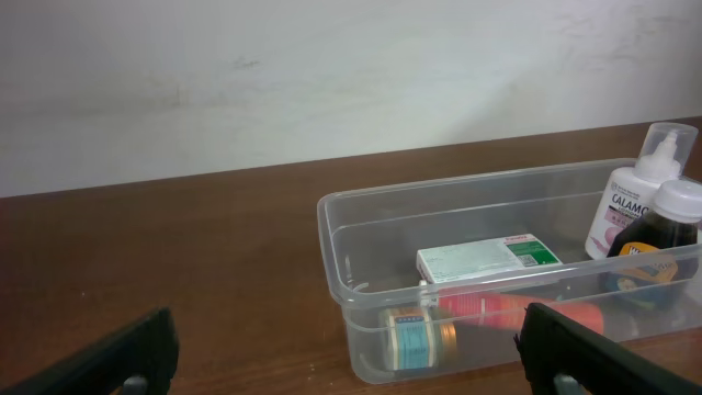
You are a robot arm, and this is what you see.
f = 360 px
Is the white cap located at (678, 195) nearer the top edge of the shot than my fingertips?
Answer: yes
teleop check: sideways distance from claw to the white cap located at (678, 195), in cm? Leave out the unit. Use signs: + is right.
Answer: +23.6
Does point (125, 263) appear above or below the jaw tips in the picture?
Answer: above
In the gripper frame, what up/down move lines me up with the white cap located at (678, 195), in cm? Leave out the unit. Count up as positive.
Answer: -3.8
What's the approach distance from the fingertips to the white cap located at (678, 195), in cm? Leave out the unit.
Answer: 15.8
